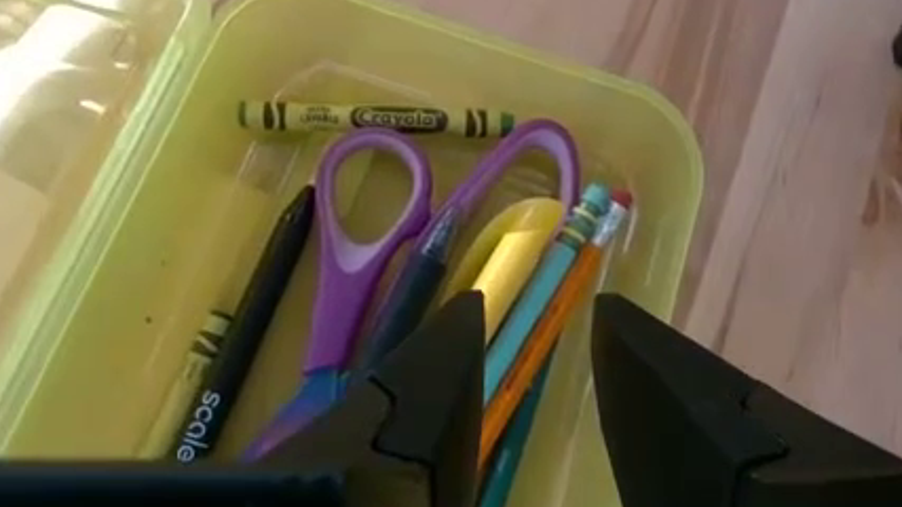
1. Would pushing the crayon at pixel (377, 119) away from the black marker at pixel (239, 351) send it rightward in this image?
yes
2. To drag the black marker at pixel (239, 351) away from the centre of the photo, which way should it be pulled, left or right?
left
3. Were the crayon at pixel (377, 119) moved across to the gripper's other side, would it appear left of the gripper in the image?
no
